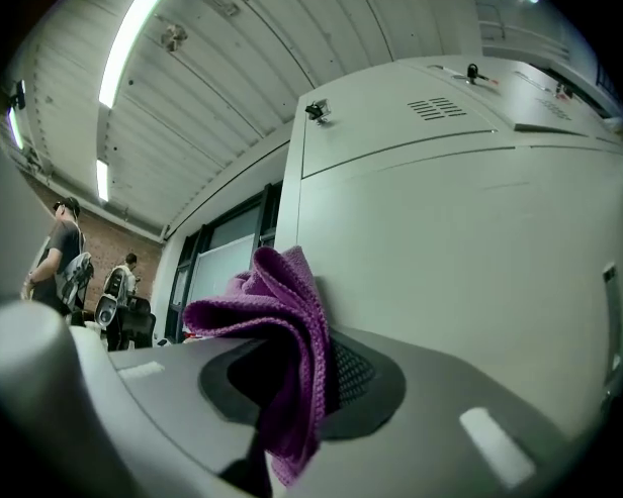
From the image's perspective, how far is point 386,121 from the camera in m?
0.159

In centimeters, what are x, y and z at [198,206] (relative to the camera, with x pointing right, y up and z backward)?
(-181.7, 68.6, -208.8)

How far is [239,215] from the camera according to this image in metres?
2.150

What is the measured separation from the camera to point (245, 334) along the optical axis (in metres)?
0.075

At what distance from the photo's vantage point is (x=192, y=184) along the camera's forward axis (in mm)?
1942

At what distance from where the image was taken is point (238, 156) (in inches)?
64.17

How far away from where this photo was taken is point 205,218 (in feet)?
7.726

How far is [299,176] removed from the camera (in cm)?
19.6

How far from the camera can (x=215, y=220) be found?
7.758 feet

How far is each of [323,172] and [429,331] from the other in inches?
7.45

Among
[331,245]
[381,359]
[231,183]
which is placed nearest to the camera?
[381,359]

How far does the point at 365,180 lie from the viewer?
143mm

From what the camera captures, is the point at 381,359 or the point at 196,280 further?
the point at 196,280

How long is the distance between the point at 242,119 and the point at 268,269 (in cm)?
189.2

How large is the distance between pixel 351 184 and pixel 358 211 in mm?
36

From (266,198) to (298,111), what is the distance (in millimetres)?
1406

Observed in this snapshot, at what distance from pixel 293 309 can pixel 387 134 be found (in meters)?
0.214

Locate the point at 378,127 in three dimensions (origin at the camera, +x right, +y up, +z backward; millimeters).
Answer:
(90, 161, -162)

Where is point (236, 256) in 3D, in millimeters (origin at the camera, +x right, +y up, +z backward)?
(-879, -84, -1676)

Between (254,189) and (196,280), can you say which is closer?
(254,189)

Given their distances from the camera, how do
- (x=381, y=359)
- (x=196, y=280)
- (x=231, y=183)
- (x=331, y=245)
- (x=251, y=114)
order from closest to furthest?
(x=381, y=359)
(x=331, y=245)
(x=251, y=114)
(x=231, y=183)
(x=196, y=280)

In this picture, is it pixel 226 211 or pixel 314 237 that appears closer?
pixel 314 237

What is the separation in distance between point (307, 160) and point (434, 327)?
0.772 feet
